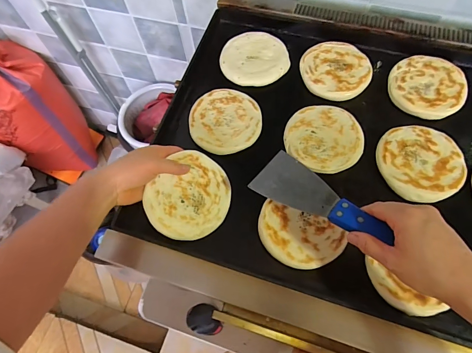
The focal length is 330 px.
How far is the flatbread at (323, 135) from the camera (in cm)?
54.1
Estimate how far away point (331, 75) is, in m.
0.589
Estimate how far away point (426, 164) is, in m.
0.505
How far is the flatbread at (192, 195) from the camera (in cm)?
48.3
